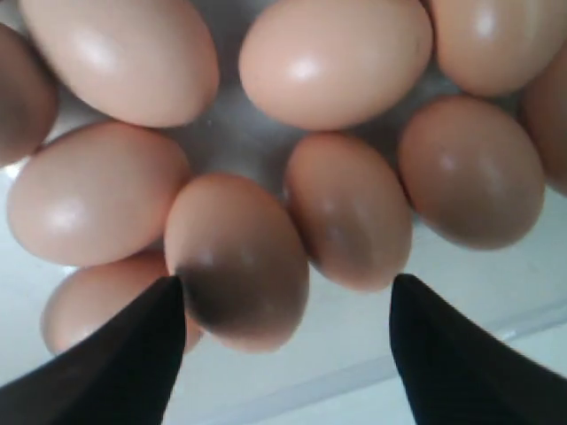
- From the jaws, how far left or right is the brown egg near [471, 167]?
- Right by 0.053 meters.
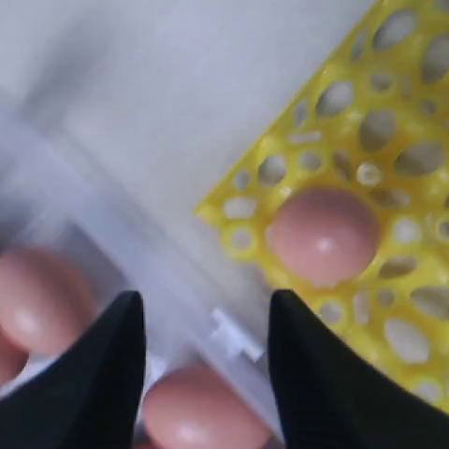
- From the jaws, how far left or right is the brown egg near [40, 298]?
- Left by 0.072 meters.
